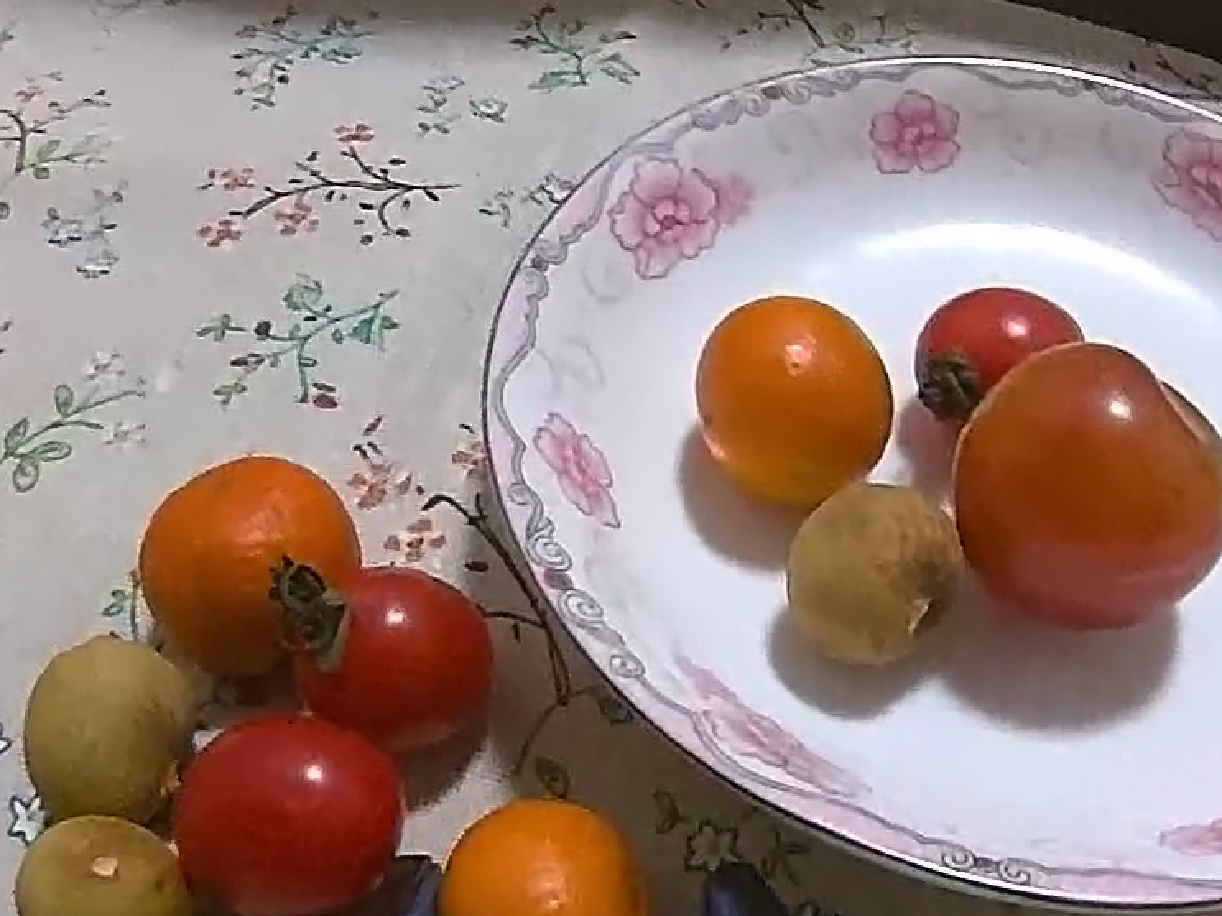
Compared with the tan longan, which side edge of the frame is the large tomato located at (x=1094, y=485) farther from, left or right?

left

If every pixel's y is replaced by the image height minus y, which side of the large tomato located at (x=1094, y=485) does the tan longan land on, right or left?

left

